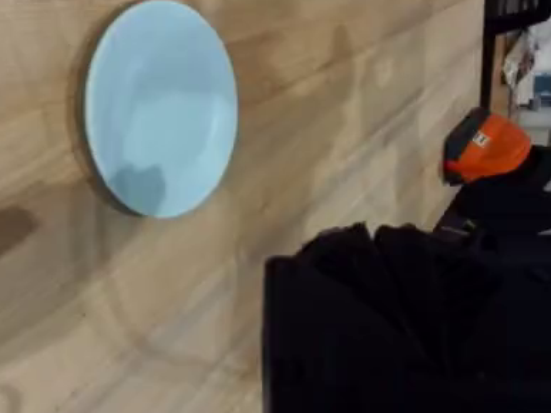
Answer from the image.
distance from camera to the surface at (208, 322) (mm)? 344mm.
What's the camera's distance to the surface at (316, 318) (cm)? 14.1cm.
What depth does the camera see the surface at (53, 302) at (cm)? 23.8cm.
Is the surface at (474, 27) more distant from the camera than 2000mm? No.
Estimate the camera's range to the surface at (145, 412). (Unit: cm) 30.3cm.
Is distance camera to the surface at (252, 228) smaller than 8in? No.
